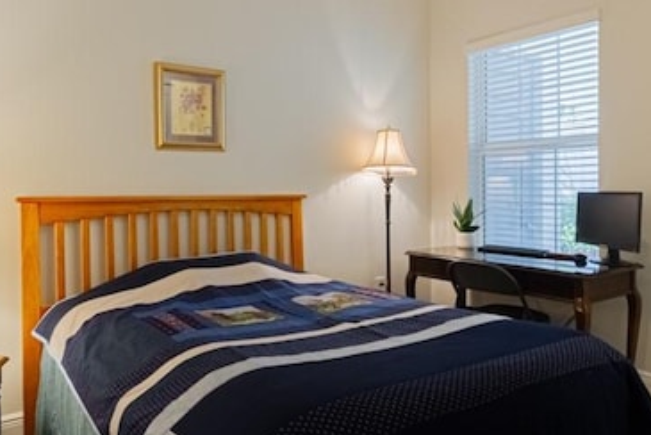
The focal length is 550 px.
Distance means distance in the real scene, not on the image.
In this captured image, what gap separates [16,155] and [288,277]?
4.23ft

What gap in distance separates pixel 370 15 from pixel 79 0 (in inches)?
72.3

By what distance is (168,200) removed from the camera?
8.94ft

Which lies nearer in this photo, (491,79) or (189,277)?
(189,277)

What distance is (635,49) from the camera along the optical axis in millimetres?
2888

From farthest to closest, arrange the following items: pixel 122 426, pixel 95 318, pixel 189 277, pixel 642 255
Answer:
pixel 642 255 → pixel 189 277 → pixel 95 318 → pixel 122 426

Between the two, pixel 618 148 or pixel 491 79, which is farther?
pixel 491 79

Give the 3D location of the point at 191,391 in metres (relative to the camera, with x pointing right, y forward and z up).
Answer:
(-0.32, 1.32, -0.41)

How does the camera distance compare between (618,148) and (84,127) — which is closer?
(84,127)

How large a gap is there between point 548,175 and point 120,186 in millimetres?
2454

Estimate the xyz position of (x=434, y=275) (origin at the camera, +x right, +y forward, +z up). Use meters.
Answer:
(0.64, 3.28, -0.34)

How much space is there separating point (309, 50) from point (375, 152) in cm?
74

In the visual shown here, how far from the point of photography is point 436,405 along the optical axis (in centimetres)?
126

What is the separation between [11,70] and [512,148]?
284 cm

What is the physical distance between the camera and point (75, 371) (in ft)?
5.93

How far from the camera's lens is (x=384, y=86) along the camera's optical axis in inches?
146

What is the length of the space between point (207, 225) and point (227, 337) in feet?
4.31

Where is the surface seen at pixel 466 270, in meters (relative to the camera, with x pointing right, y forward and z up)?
(0.72, 2.85, -0.26)

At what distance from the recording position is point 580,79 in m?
3.17

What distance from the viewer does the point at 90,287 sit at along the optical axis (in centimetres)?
250

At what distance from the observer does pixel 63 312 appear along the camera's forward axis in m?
2.19

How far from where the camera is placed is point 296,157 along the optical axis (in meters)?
3.26

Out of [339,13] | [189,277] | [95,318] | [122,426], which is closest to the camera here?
[122,426]
